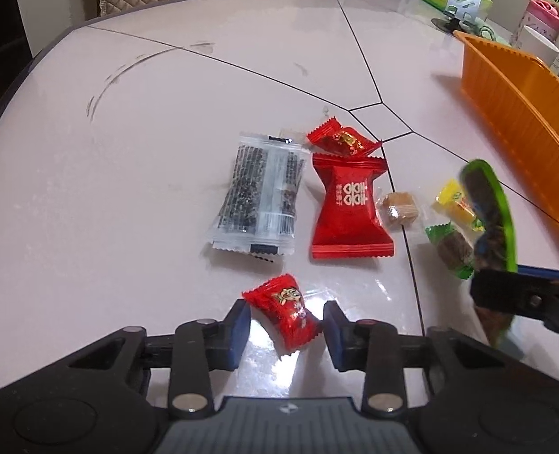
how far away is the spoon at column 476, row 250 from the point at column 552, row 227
The camera can't see the spoon from here.
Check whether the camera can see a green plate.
no
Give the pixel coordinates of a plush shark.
I can't tell, because I don't see any plush shark.
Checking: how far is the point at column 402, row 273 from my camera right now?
Measured from the camera, the point at column 402, row 273 is 7.9 inches away.
